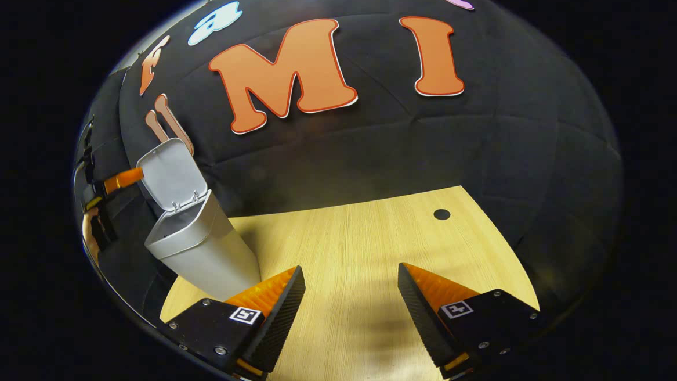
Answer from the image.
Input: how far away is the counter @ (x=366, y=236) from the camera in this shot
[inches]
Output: approx. 21.9 in
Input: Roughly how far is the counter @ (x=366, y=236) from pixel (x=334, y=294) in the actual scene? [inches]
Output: approx. 8.9 in
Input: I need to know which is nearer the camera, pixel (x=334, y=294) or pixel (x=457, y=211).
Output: pixel (x=334, y=294)
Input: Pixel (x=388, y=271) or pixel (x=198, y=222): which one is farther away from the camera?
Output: pixel (x=388, y=271)
